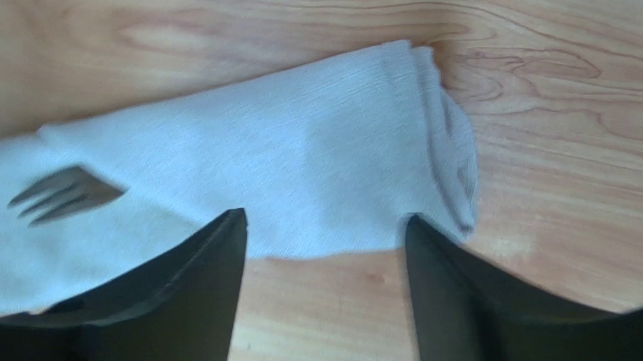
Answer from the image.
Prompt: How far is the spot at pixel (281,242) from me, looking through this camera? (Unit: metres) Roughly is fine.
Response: 0.20 m.

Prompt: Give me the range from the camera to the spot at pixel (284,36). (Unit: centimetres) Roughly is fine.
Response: 20 cm.

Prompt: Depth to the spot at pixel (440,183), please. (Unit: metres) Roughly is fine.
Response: 0.18 m.

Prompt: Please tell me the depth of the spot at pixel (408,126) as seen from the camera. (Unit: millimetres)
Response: 177 mm.

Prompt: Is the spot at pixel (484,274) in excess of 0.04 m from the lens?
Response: Yes.

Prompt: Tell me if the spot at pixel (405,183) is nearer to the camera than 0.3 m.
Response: Yes.

